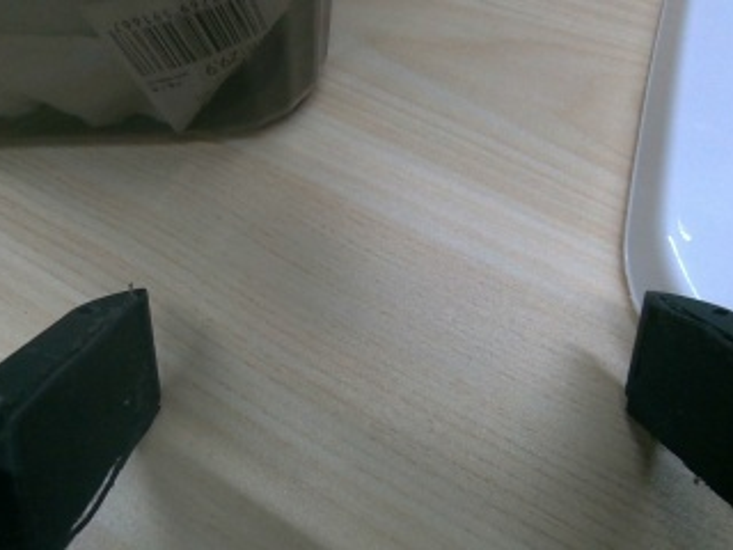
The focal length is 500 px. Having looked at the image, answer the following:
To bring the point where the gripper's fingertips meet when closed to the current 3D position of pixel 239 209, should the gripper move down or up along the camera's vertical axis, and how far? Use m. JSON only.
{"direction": "up", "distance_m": 0.022}

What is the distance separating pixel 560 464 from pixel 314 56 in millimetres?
104

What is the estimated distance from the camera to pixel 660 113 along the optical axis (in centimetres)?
12.5

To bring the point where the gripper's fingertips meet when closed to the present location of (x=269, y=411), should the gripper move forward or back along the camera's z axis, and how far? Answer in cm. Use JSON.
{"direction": "back", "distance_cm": 1.8}

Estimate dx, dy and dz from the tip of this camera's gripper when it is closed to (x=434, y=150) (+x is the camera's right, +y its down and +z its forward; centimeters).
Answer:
(1.2, -3.8, 1.3)

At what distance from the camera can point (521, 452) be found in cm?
9.4

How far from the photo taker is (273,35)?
0.101 meters

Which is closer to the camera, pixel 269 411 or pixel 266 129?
pixel 269 411

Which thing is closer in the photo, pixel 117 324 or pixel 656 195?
pixel 117 324

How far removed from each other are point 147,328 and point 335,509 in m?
0.045

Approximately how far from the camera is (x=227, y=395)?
9.6 centimetres

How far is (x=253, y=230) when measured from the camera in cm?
11.3

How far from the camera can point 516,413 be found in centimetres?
9.7

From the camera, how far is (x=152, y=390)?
8.2 cm

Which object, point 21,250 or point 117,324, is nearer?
point 117,324

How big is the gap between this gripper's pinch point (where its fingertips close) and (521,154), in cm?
5.2

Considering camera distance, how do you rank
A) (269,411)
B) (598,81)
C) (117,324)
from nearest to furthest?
1. (117,324)
2. (269,411)
3. (598,81)

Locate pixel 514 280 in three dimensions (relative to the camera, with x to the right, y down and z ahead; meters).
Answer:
(0.032, 0.001, 0.110)

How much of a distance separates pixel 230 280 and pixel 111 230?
0.032m

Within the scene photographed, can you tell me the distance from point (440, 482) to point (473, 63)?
0.362 feet

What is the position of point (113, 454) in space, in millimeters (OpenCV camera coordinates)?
(-36, 26, 69)

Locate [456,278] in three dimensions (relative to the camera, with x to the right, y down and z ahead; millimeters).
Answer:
(20, 1, 110)

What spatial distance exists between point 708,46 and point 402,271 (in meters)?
0.102

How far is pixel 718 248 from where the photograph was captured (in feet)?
0.343

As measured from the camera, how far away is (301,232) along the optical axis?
0.372ft

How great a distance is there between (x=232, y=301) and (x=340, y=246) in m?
0.027

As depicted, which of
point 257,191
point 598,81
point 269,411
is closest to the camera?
point 269,411
